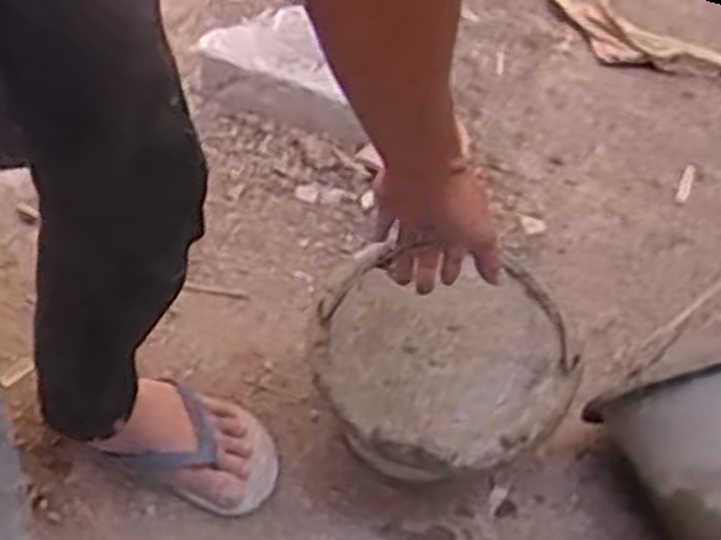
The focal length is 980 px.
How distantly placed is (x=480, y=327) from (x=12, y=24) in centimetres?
56.0

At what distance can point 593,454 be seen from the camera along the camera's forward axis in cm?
106.8

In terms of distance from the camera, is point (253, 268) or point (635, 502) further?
point (253, 268)

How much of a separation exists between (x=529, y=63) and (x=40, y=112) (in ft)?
3.366

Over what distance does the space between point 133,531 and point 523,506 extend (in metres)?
0.401

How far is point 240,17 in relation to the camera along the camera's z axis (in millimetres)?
1498

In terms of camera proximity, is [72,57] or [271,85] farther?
[271,85]

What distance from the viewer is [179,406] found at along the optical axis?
1.024 m

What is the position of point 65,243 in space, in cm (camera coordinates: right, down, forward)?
(-18.4, -1.7, 60.6)

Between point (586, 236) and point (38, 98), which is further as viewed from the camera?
point (586, 236)

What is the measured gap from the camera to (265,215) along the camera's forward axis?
124.5 cm

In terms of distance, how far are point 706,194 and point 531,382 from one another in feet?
1.825

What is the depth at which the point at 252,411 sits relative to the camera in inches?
40.85

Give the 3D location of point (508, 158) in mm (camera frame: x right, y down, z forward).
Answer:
(198, -149, 1356)

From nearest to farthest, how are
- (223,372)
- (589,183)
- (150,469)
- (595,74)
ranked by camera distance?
(150,469) → (223,372) → (589,183) → (595,74)

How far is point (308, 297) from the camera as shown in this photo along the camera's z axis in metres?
1.150

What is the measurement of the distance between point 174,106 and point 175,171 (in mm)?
41

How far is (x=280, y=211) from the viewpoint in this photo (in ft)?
4.107

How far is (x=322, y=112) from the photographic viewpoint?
128.5 cm

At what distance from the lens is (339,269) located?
3.855 ft

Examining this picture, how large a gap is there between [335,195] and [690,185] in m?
0.484

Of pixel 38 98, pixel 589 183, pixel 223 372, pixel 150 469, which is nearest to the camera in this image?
pixel 38 98

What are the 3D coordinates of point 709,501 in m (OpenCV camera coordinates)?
(0.314, 0.209, 0.907)
